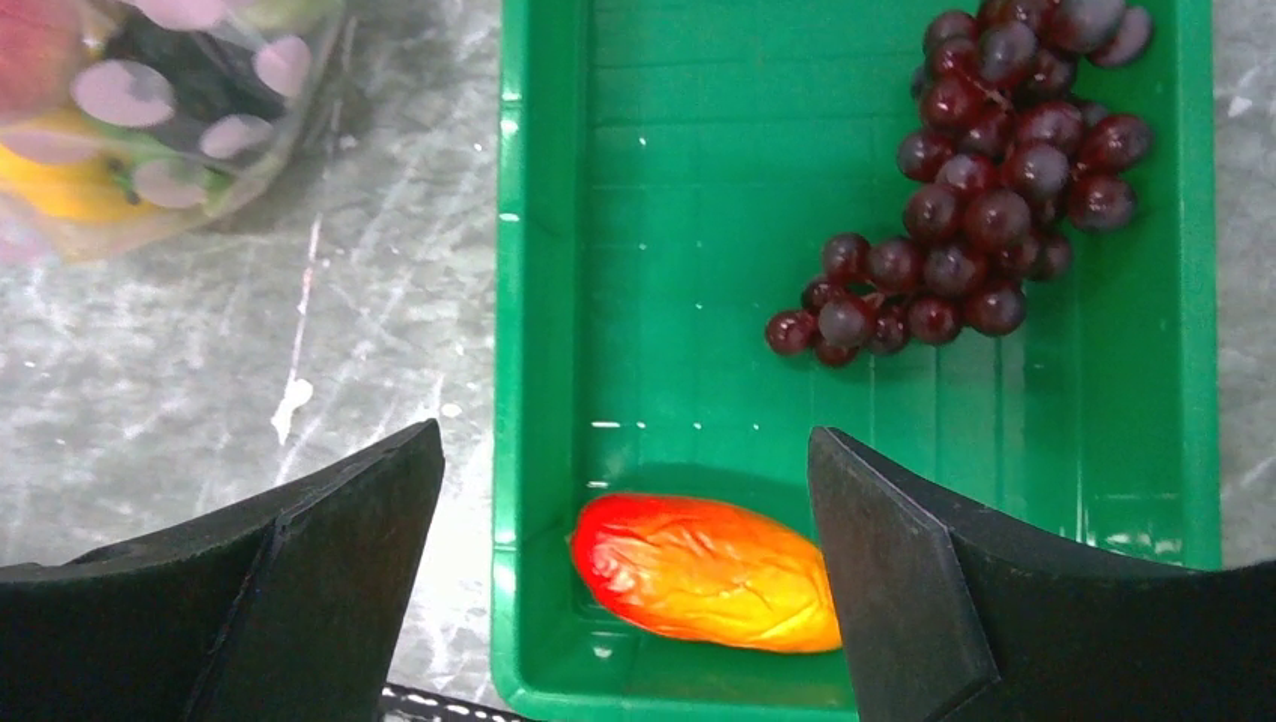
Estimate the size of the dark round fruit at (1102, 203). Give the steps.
Real size ≈ 1.9 cm
Opposite edges: (1102, 175), (1102, 230)
Size in the image = 230 - 175 = 55 px
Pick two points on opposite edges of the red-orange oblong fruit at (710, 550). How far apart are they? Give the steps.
Real size ≈ 5.3 cm
Opposite edges: (699, 641), (717, 501)
Size in the image = √((717 - 699)² + (641 - 501)²) = 141 px
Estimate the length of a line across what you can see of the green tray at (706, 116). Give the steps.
Real size ≈ 24.4 cm
Opposite edges: (497, 361), (1215, 361)
Size in the image = 1215 - 497 = 718 px
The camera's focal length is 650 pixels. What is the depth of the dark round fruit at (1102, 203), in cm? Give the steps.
Distance from the camera = focal length · real size / size in the image = 650 · 1.9 / 55 = 22.5 cm
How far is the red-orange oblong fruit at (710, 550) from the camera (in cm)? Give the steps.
Distance from the camera = focal length · real size / size in the image = 650 · 5.3 / 141 = 24.4 cm
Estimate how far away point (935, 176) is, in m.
0.246
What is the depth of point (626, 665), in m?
0.255
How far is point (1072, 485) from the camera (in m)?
0.270
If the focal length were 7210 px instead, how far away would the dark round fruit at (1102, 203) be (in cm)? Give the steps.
Distance from the camera = focal length · real size / size in the image = 7210 · 1.9 / 55 = 249.1 cm
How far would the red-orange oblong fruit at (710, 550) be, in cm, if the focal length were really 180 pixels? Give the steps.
Distance from the camera = focal length · real size / size in the image = 180 · 5.3 / 141 = 6.8 cm
